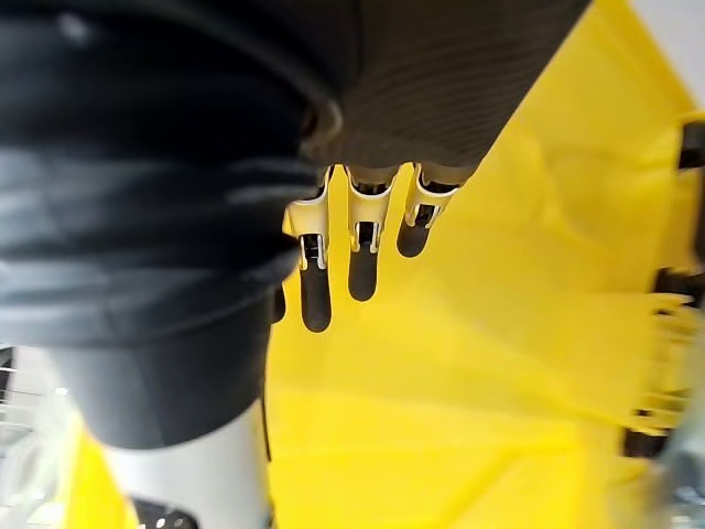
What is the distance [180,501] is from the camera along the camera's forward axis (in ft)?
0.200

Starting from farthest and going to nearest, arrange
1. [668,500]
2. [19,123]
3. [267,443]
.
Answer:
[668,500], [267,443], [19,123]

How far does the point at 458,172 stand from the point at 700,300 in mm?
337

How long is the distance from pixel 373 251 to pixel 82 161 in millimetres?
126

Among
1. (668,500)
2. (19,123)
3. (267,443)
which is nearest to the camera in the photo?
(19,123)

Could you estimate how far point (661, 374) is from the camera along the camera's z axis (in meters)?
0.292

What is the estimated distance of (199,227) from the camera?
0.049 m

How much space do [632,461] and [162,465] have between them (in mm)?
384

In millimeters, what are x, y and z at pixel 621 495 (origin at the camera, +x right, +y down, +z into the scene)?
(235, 183, 276)

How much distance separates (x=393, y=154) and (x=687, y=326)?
365 millimetres

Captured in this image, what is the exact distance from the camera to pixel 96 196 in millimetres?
42

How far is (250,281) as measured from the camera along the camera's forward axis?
0.183 feet

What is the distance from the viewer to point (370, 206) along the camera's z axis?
5.13 inches

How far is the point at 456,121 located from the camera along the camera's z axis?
2.75 inches

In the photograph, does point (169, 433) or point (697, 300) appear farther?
point (697, 300)

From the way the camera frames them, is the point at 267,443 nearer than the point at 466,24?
No

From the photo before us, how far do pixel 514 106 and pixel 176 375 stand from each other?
83 millimetres

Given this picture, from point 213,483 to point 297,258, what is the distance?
4.5 cm

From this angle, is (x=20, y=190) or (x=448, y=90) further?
(x=448, y=90)

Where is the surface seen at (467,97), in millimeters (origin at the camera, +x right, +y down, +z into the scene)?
(24, -35, 63)

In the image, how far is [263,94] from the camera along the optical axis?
4.5 cm

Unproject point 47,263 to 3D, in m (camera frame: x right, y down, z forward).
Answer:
(-0.039, -0.002, 0.044)

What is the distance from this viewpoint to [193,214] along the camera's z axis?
0.155 feet
